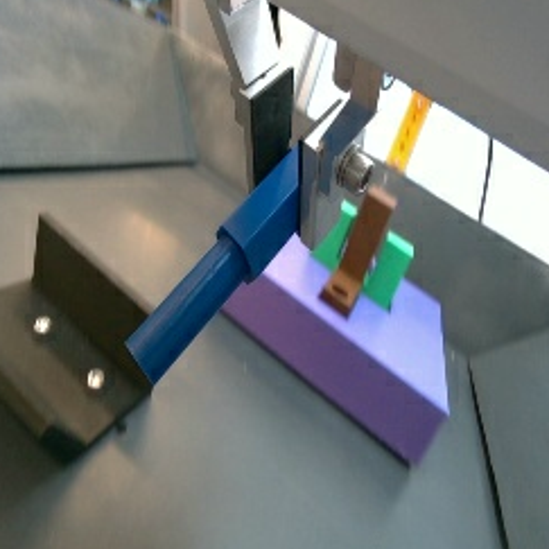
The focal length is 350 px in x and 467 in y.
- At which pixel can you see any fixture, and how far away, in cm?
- 57,328, 25 cm
